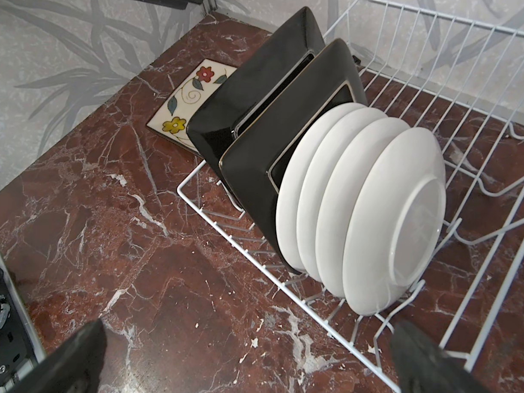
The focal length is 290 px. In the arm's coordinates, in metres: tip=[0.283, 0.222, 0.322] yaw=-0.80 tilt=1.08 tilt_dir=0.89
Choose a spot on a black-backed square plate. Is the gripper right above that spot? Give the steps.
Black-backed square plate: at (327, 85)
Going straight down, the gripper lands at: (299, 367)
Offset right in the picture ≈ 0.068 m
Offset up in the picture ≈ 0.228 m
Picture right, in the arm's axes = (cos(yaw), sin(yaw)) = (cos(-0.80), sin(-0.80)) = (0.697, -0.717)
Picture up, in the arm's axes = (-sin(yaw), cos(yaw)) = (0.717, 0.697)
Move = offset right × picture right + offset up × picture up = 0.068 × (0.697, -0.717) + 0.228 × (0.717, 0.697) = (0.211, 0.110) m
New position = tip + move = (0.283, 0.222) + (0.211, 0.110) = (0.494, 0.332) m
Length of the move = √(0.211² + 0.110²) = 0.238 m
Lined up (within 0.02 m)? 0.238 ≥ 0.02, so no
